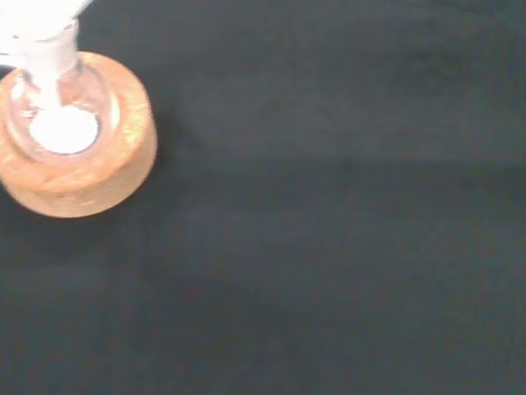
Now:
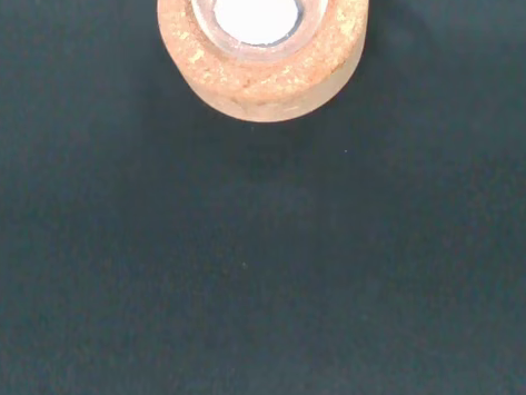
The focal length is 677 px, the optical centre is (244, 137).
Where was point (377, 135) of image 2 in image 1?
[161, 227]
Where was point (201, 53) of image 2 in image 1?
[12, 157]
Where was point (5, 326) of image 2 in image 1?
out of view
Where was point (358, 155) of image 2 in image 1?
[144, 243]
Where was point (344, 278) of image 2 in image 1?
[123, 345]
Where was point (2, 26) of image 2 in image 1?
out of view
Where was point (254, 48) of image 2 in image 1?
[55, 153]
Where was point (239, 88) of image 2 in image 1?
[41, 182]
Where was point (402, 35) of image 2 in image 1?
[185, 151]
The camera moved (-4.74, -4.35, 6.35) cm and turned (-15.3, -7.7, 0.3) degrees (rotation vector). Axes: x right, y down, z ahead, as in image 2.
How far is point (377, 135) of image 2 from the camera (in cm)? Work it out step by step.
In image 1: (161, 227)
Lens distortion: small
With the camera's turn undone = (161, 227) rotated by (15.3, 7.7, -0.3) degrees = (253, 45)
Parallax in x = 253 - 377 = -124 px
Pixels from centre = 253 - 244 = 9 px
Depth = (focal length × move right - pixels from centre × move ahead) / parallax = (677 × (-4.74) - 9 × 6.35) / (-124) = (-3208.98 - 57.15) / (-124) = -3266.13 / (-124) = 26.3 cm
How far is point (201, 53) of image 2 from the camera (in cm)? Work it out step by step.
In image 1: (12, 157)
Lens distortion: small
With the camera's turn undone = (12, 157) rotated by (15.3, 7.7, -0.3) degrees = (105, -24)
Parallax in x = 105 - 201 = -96 px
Pixels from centre = 105 - 244 = -139 px
Depth = (focal length × move right - pixels from centre × move ahead) / parallax = (677 × (-4.74) - (-139) × 6.35) / (-96) = (-3208.98 - (-882.65)) / (-96) = -2326.33 / (-96) = 24.2 cm
